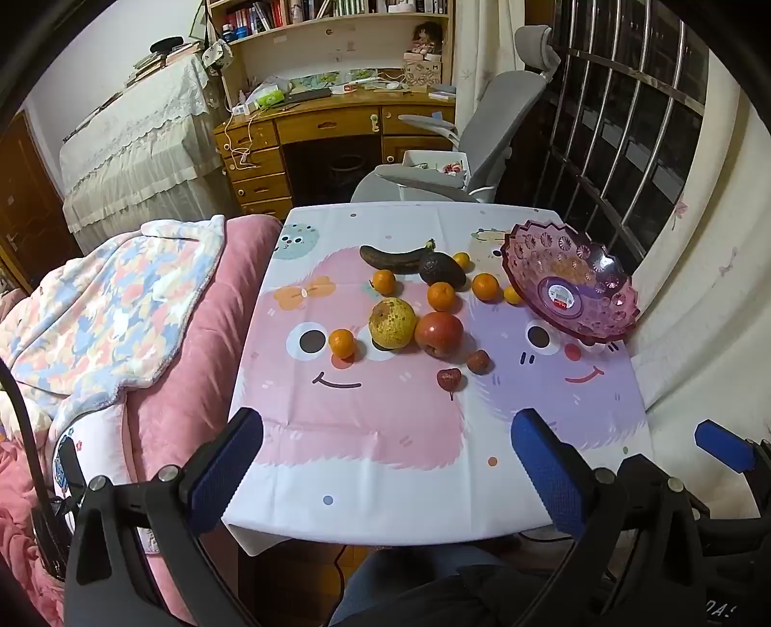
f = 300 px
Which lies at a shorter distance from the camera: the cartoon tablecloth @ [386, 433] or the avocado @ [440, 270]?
cartoon tablecloth
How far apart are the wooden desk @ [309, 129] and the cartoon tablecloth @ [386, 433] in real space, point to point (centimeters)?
135.4
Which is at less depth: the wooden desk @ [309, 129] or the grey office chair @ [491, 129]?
grey office chair
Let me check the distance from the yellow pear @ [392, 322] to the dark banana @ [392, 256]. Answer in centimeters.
15.9
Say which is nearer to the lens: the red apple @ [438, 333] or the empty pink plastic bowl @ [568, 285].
red apple
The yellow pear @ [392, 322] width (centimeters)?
6.6
